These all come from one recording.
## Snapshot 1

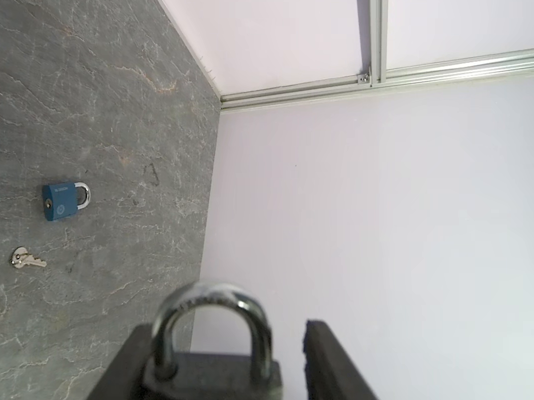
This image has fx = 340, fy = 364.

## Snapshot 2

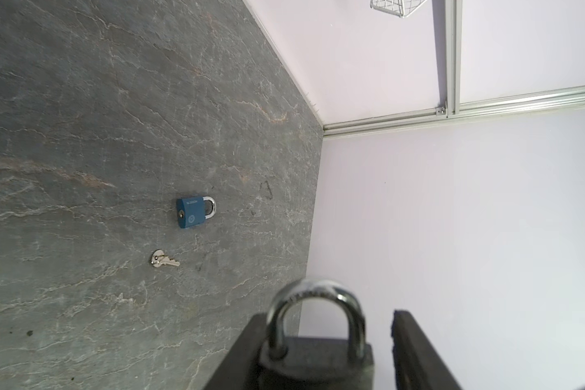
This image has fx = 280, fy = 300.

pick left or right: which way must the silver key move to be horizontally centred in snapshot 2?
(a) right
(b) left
(a)
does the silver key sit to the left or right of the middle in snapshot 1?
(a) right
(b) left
(b)
